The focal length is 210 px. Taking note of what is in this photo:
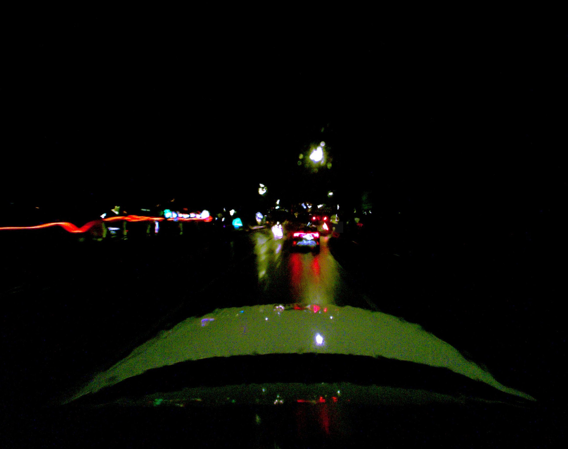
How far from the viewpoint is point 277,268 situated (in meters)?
7.70

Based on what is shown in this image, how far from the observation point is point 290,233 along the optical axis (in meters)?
12.5

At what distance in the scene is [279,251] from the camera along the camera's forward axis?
12491 millimetres

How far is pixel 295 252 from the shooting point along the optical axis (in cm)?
1254

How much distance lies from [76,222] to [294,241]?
127 ft

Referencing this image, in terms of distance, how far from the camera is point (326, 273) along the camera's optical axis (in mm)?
6903

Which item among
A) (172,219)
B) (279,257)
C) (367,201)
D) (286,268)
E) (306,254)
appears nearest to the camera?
(286,268)

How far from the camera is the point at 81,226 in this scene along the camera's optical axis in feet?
108

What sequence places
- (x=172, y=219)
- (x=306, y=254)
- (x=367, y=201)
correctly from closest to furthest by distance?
(x=367, y=201)
(x=306, y=254)
(x=172, y=219)

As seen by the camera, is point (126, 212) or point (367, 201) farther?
point (126, 212)

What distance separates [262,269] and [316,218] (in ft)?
98.9

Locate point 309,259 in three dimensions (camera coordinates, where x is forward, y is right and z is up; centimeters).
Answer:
(1242, 124, -208)

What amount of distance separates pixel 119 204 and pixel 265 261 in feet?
43.3

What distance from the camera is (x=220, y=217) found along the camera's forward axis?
26021 mm

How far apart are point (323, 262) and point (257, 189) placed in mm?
36864

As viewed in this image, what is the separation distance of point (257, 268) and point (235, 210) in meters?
32.5

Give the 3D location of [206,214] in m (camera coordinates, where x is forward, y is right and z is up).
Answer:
(47.62, -18.19, 1.87)

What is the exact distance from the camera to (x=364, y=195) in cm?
953

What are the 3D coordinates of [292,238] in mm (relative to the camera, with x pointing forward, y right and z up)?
(12712, 287, -908)

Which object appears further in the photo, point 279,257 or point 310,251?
point 310,251

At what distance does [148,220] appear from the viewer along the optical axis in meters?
41.0

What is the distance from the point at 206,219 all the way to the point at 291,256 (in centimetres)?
4039

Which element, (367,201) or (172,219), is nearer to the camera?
(367,201)
